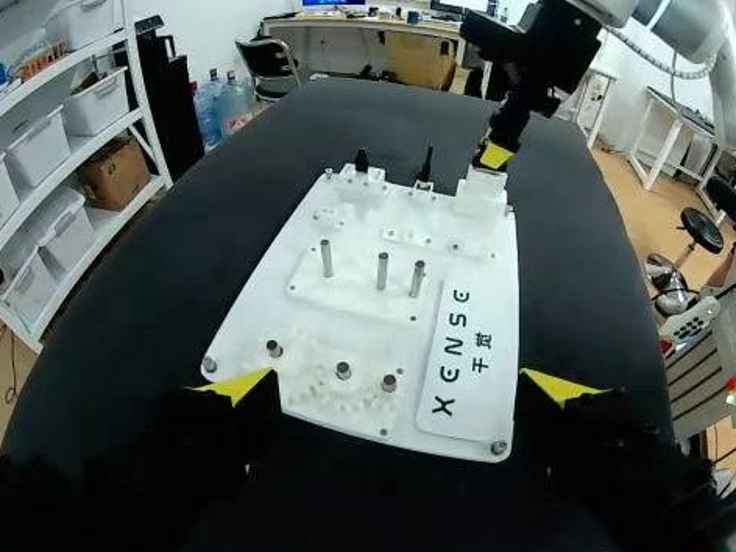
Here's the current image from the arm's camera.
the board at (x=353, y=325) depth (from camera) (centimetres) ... 27.3
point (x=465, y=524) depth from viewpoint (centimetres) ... 17.0
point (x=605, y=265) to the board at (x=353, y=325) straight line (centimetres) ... 31.1
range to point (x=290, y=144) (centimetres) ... 49.3
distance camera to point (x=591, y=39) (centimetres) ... 16.9
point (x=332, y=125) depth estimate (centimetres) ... 54.1
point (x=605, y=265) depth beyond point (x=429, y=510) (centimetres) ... 14.7
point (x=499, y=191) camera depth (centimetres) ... 34.2
